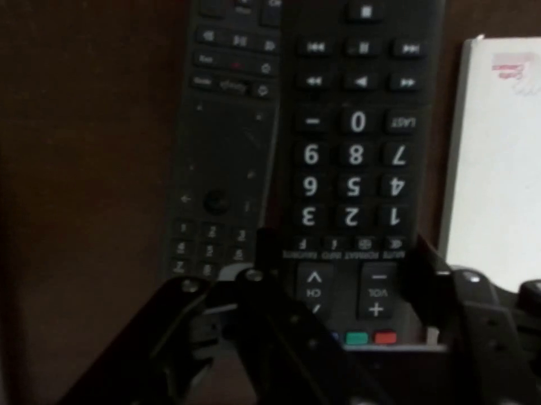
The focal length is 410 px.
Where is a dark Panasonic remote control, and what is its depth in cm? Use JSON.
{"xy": [360, 45], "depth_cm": 12.8}
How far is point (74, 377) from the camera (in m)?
0.239
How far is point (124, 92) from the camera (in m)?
0.192
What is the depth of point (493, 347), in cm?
8.8
